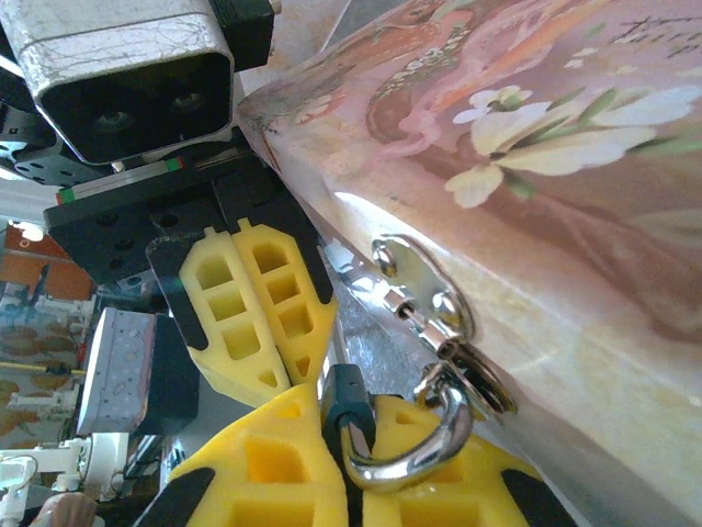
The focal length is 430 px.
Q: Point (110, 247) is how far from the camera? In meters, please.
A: Looks like 0.148m.
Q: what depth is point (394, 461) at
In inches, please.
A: 2.4in from the camera.
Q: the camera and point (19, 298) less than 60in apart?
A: no
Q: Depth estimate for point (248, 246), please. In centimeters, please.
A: I'd say 13.9cm.
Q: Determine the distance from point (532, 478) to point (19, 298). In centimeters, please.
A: Looks like 373.1cm.
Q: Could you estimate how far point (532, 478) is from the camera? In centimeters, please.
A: Close to 6.4cm.
